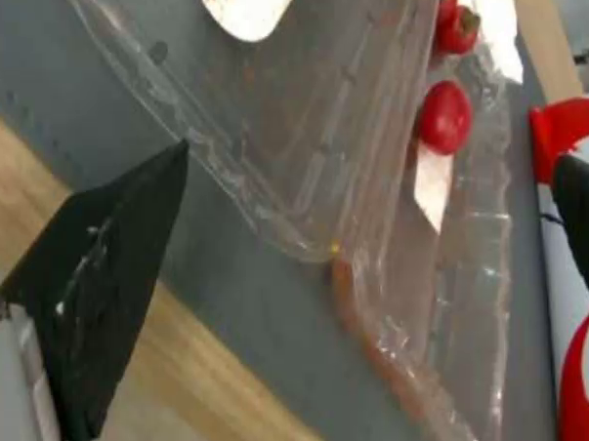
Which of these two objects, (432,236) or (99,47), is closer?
(99,47)

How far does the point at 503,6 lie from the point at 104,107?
303 millimetres

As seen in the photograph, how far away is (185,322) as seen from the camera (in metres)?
0.134

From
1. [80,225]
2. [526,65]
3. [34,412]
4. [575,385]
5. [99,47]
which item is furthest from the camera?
[526,65]

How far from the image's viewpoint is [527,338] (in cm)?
33.4

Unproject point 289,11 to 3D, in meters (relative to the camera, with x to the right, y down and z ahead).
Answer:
(-0.002, -0.061, 0.180)

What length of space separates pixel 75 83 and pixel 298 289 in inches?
3.31

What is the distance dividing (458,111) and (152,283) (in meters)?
0.161

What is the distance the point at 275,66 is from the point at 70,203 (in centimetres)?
9.2

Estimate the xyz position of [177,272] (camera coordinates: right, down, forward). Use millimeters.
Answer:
(-32, 10, 133)

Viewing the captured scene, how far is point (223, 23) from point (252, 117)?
0.025m

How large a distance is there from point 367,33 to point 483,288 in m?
0.108

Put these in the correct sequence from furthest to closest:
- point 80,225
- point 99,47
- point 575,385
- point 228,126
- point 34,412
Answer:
point 575,385, point 228,126, point 99,47, point 80,225, point 34,412

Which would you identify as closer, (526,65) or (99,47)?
(99,47)

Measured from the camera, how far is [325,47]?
0.194 m

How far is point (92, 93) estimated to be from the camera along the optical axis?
0.397ft

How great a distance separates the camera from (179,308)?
0.436 feet

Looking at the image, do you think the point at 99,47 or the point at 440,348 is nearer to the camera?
the point at 99,47

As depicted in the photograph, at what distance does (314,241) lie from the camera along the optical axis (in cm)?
17.3

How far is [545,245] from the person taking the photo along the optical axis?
395mm

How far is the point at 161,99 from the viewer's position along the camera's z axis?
13.5 centimetres

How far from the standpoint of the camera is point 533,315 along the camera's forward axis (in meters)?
0.350

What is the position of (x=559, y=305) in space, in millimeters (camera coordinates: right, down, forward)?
(210, 51, 361)
